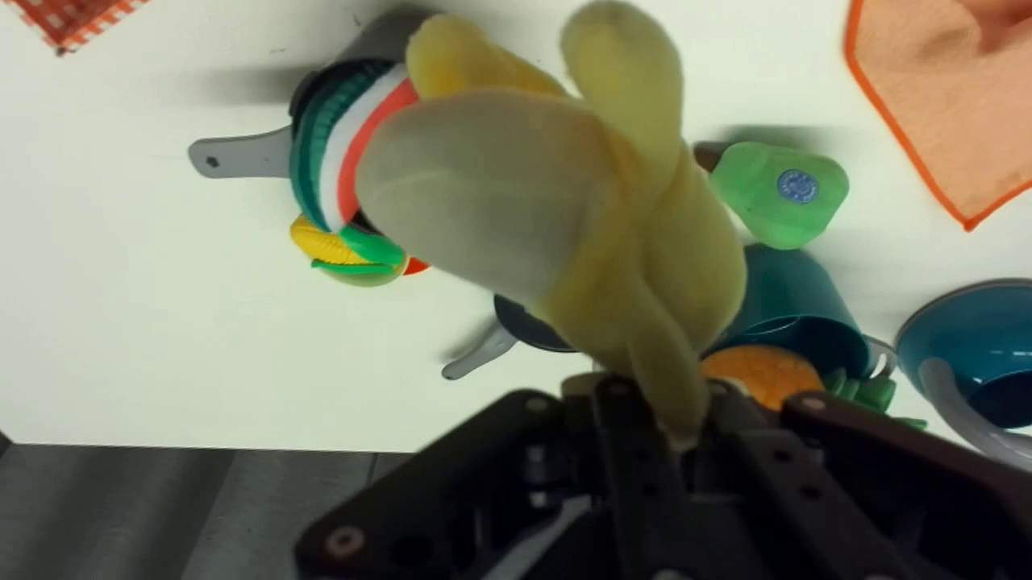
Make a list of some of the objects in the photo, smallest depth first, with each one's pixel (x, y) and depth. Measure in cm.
orange cloth: [951, 80]; 35.3 cm
teal cup: [791, 302]; 40.3 cm

